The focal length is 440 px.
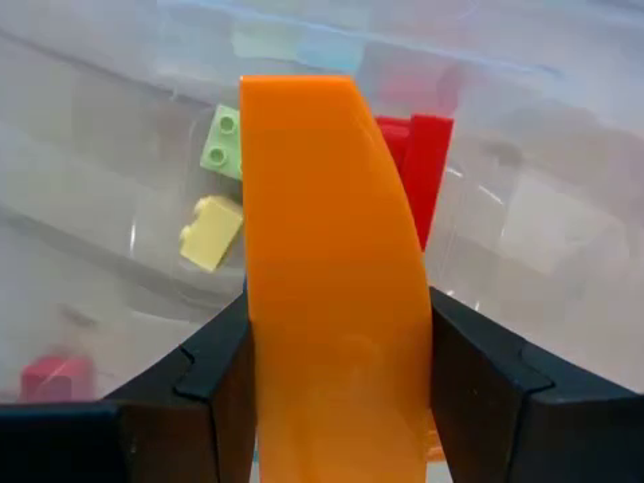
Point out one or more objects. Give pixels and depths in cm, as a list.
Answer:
- orange block (333,255): 8.6 cm

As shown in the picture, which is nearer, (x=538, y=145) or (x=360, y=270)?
(x=360, y=270)

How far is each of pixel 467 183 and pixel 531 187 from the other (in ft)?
0.12

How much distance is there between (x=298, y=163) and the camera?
0.09 meters

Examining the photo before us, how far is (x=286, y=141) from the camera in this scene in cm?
8.7

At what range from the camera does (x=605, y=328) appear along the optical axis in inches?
10.18

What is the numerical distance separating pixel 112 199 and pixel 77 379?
0.354 ft

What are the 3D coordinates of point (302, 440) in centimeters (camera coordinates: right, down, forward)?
(-0.4, 4.1, 9.0)

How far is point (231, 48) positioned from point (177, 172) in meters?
0.07

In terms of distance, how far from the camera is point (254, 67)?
230 mm

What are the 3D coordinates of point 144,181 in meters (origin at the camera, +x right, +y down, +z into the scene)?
(-0.100, -0.034, 0.241)

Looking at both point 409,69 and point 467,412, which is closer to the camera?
point 467,412

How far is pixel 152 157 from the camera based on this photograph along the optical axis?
239 mm

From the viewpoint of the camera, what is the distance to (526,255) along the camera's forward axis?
250 millimetres

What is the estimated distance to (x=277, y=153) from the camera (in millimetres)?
86

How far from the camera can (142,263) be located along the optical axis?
0.821ft

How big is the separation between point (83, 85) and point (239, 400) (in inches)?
8.80

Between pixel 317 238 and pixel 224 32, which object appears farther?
pixel 224 32
